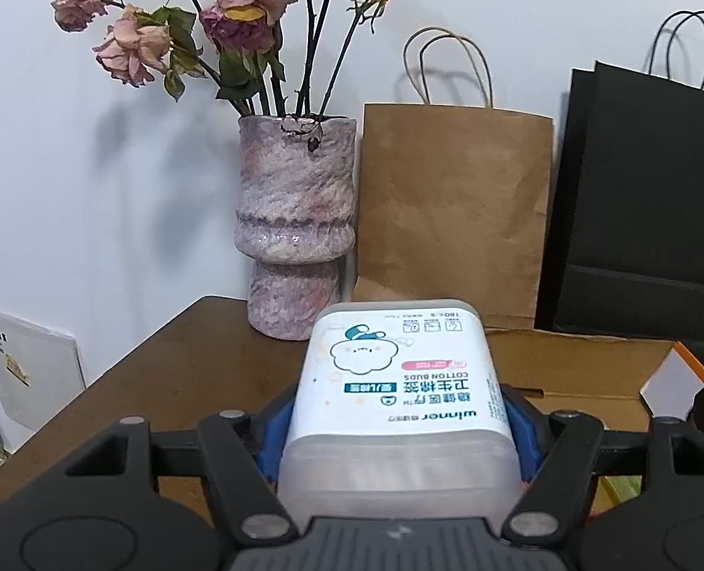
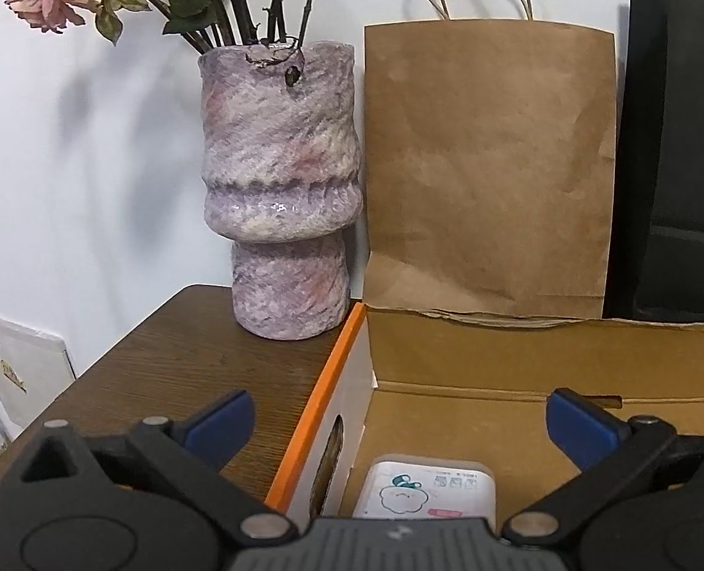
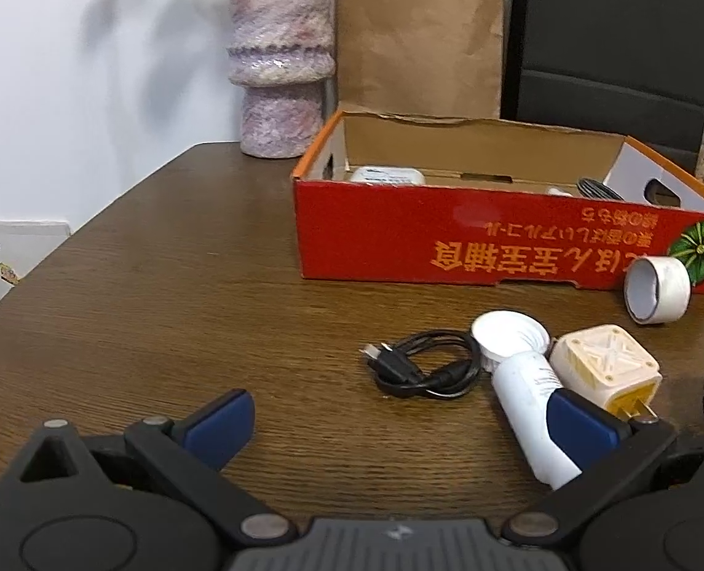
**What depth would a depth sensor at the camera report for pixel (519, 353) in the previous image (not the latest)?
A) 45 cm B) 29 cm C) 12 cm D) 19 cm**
B) 29 cm

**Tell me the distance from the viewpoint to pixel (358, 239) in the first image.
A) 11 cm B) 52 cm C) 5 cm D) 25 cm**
B) 52 cm

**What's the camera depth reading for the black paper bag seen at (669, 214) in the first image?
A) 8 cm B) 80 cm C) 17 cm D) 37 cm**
D) 37 cm

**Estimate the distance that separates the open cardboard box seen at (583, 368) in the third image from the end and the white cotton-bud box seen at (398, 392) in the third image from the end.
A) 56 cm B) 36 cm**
B) 36 cm

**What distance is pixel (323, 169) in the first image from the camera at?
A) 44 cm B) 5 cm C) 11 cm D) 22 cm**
A) 44 cm

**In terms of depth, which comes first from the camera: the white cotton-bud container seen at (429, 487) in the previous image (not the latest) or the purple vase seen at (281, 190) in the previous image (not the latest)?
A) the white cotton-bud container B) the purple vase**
A) the white cotton-bud container

